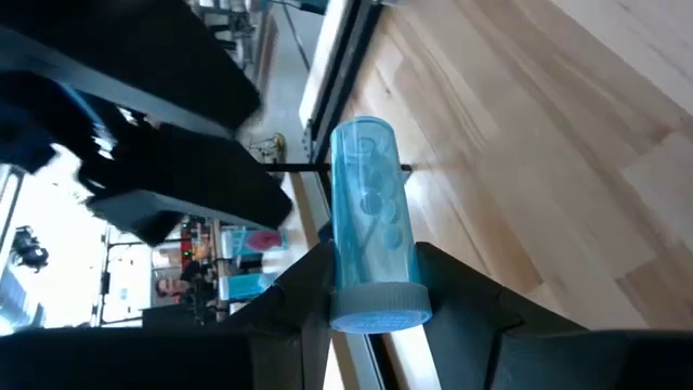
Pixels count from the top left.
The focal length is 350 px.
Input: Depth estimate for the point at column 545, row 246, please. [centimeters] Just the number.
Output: 25.6
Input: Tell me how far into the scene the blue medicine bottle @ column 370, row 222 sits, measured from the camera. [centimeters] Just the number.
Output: 9.7
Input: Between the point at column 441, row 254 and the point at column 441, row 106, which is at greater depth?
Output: point at column 441, row 106
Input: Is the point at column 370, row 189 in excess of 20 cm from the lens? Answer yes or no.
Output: No
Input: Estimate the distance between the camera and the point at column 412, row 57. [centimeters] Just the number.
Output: 39.8
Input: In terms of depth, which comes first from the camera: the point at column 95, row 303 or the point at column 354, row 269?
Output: point at column 354, row 269
